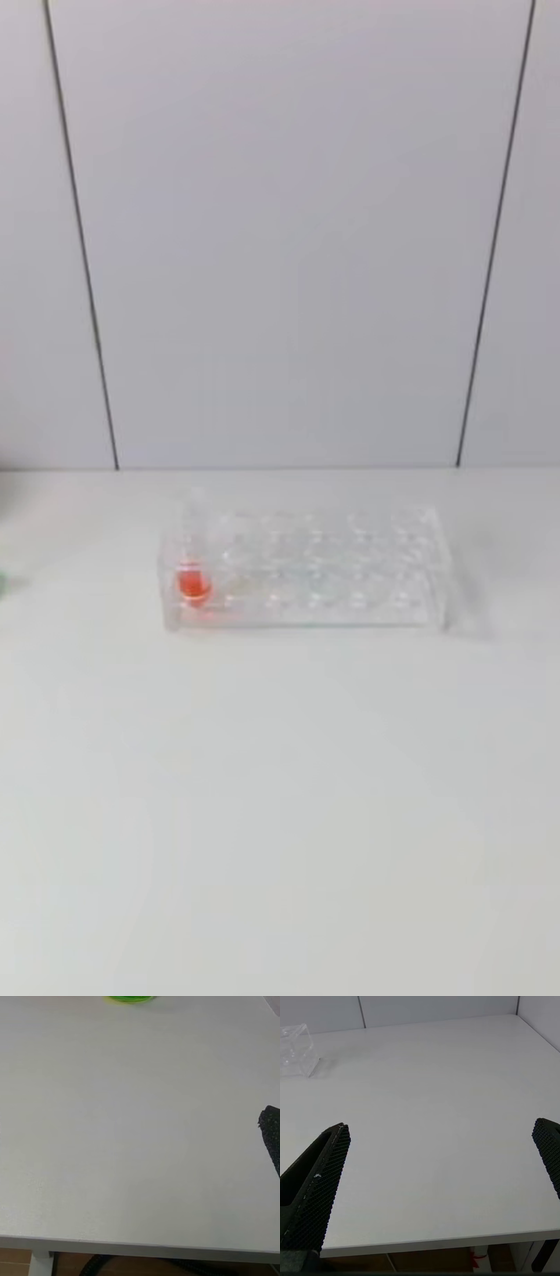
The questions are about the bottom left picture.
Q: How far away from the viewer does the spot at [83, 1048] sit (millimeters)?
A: approximately 362 mm
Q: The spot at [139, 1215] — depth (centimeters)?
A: approximately 23.7 cm
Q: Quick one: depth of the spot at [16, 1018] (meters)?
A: approximately 0.385 m
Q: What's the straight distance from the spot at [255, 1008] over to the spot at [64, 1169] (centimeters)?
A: approximately 36.0 cm
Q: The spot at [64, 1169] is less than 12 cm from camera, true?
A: nope
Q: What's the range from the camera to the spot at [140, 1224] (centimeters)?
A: approximately 23.3 cm
